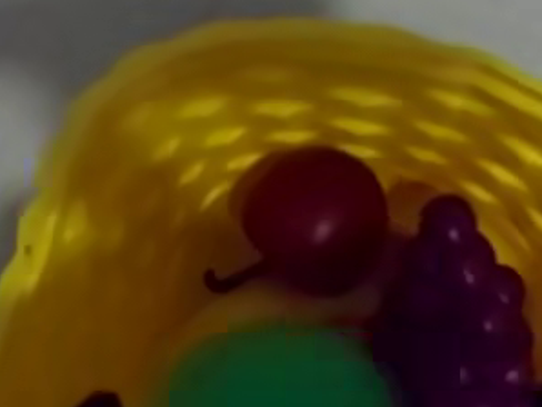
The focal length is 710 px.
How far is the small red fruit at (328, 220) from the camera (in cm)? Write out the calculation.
True span: about 4.9 cm
Opposite edges: (242, 218), (388, 223)
Span in the image = sqrt((388 - 242)^2 + (223 - 218)^2) = 146 px
Depth = focal length * true span / span in the image = 710 * 4.9 / 146 = 23.8 cm
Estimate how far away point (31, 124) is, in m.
0.282
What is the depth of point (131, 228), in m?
0.214
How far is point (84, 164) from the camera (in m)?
0.181
